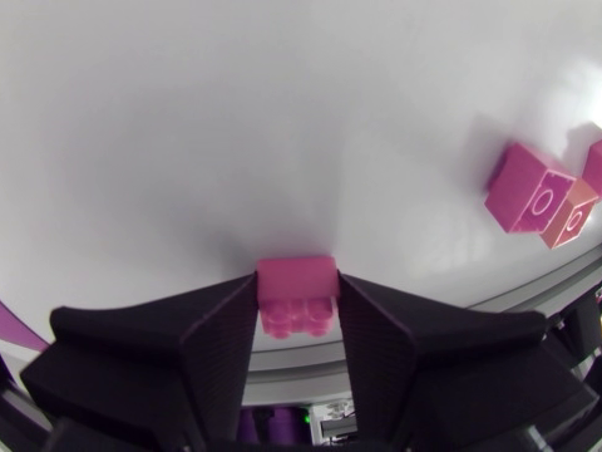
### Can you see the red brick?
Yes

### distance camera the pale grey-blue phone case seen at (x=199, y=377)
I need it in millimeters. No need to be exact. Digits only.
No pale grey-blue phone case in view

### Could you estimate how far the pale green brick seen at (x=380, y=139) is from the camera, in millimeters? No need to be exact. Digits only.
Not in view

